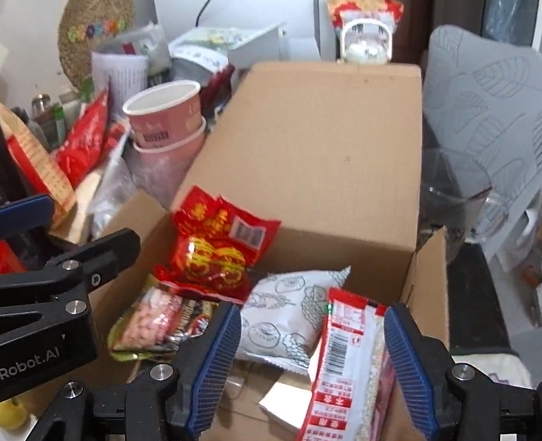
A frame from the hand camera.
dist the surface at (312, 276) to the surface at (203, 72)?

Around 0.403 m, point to point.

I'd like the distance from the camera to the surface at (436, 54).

About 0.551 m.

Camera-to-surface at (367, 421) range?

The camera is 0.187 m from the surface at (367, 421).

